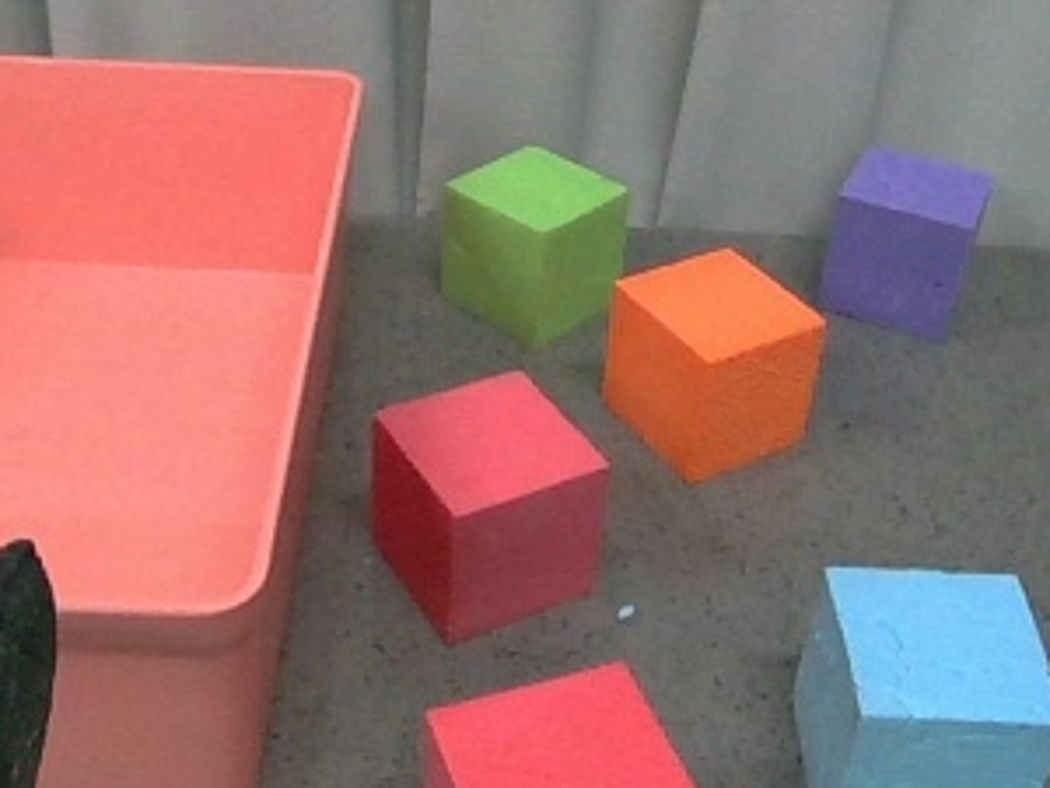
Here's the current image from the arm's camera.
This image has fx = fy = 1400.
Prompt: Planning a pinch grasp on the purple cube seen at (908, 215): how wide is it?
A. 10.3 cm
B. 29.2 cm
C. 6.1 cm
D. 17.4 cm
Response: C.

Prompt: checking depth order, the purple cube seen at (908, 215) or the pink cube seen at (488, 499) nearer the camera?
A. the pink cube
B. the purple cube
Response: A.

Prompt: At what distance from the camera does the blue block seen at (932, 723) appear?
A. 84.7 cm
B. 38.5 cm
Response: B.

